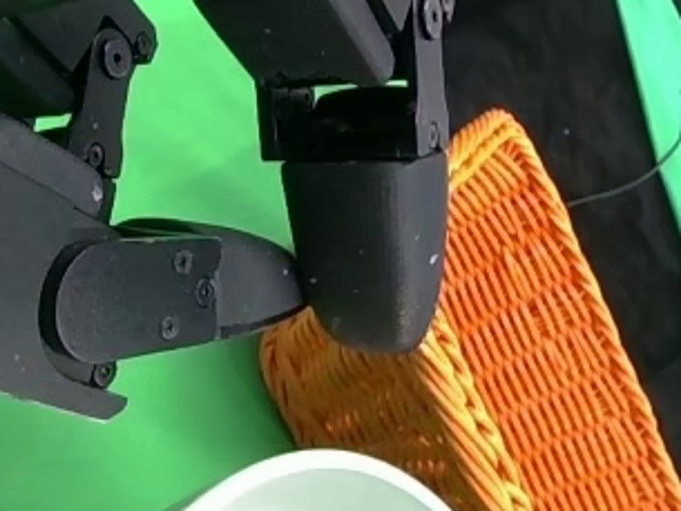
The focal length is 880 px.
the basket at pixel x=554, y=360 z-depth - 17.9 in
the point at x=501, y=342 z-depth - 17.9 in
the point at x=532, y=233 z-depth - 17.6 in
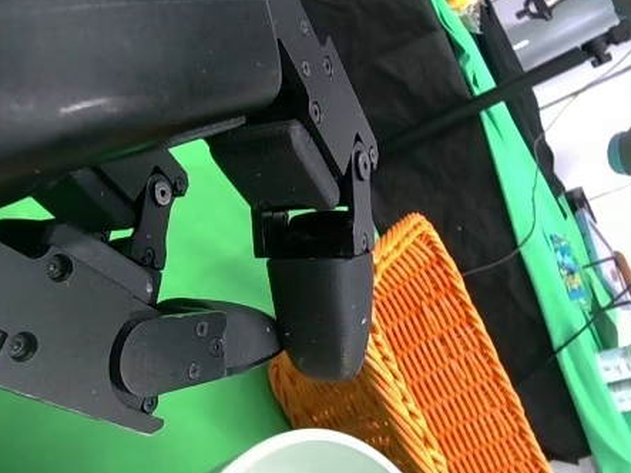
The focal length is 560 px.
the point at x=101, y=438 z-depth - 8.9 in
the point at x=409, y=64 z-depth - 34.2 in
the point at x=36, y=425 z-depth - 8.0 in
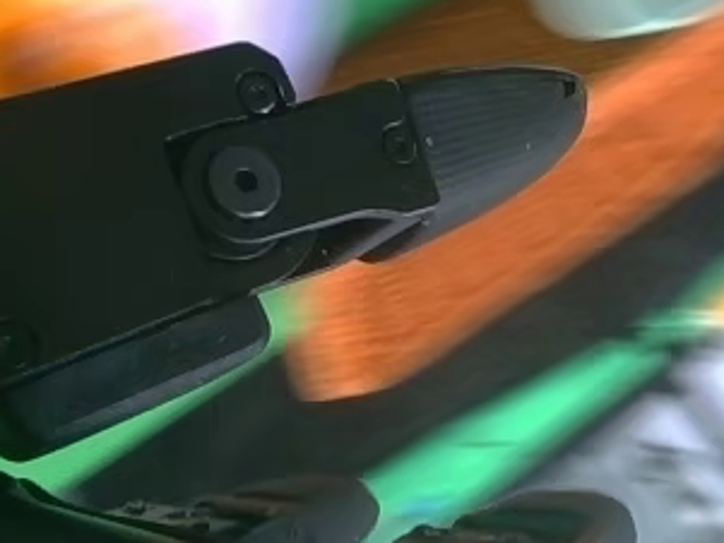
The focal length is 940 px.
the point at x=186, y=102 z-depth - 3.4 in
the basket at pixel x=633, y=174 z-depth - 20.0 in
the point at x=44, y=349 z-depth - 3.0 in
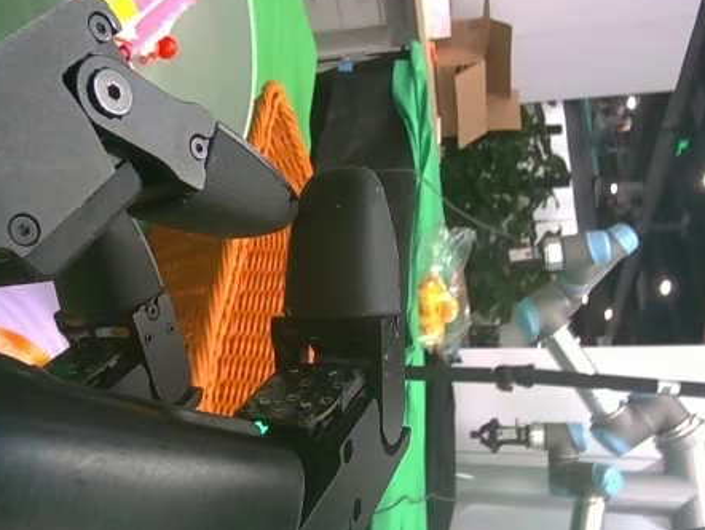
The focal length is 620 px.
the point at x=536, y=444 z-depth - 61.0 in
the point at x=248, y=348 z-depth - 20.4 in
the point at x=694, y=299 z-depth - 235.8 in
